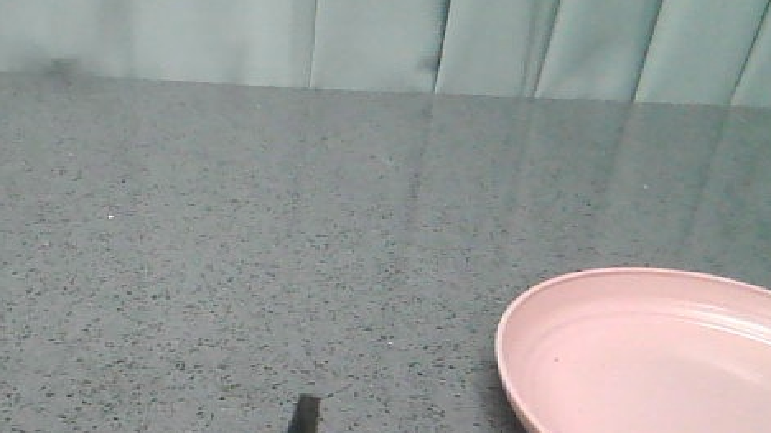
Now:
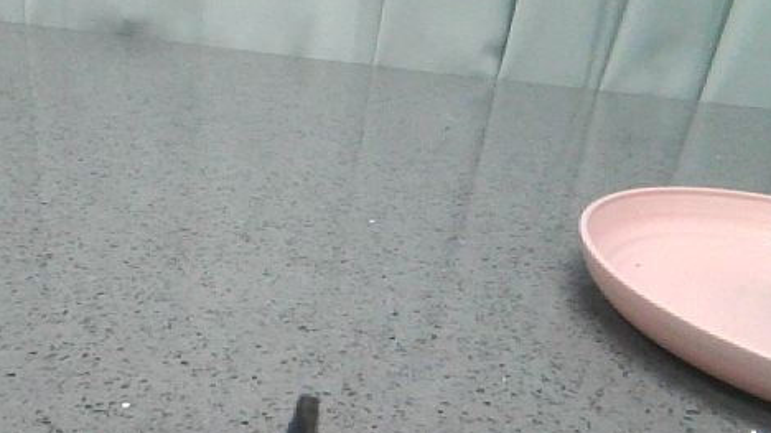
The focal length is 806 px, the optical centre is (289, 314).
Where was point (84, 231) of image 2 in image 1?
[20, 376]
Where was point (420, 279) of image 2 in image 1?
[350, 401]
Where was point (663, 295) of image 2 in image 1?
[579, 397]
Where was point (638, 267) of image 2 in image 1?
[558, 362]
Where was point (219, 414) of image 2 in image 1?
out of view
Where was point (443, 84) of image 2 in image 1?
[380, 107]
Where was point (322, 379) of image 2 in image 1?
out of view
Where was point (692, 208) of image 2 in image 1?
[611, 286]
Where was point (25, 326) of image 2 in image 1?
out of view
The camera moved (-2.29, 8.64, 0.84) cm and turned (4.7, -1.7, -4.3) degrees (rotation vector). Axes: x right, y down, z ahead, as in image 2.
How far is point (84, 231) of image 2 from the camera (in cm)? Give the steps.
Same point in image 1: (20, 376)
Lens distortion: small
Corrected for the turn = (20, 376) rotated by (-4.7, 1.7, 4.3) degrees = (38, 423)
Parallax in y = 423 - 231 = 192 px
Pixels from centre = 423 - 314 = 109 px
Depth = (focal length * move down - pixels from centre * move ahead) / parallax = (806 * 8.64 - 109 * 0.84) / 192 = (6963.84 - 91.56) / 192 = 6872.28 / 192 = 35.8 cm
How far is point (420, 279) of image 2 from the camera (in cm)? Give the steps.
Same point in image 1: (350, 401)
Lens distortion: small
Corrected for the turn = (350, 401) rotated by (-4.7, 1.7, 4.3) degrees = (366, 474)
Parallax in y = 474 - 279 = 195 px
Pixels from centre = 474 - 314 = 160 px
Depth = (focal length * move down - pixels from centre * move ahead) / parallax = (806 * 8.64 - 160 * 0.84) / 195 = (6963.84 - 134.4) / 195 = 6829.44 / 195 = 35.0 cm
